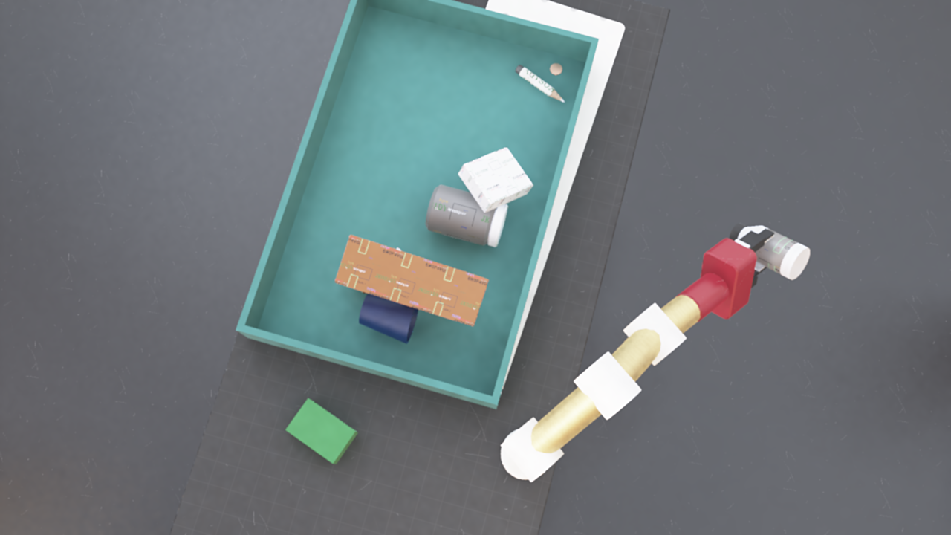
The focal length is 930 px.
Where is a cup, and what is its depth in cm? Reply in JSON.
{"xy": [388, 317], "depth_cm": 138.7}
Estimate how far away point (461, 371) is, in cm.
143.0
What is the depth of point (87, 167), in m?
2.187
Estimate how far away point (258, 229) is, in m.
2.151
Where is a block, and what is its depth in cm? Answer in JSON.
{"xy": [322, 431], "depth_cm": 138.3}
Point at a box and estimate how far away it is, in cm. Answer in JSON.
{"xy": [495, 179], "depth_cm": 140.6}
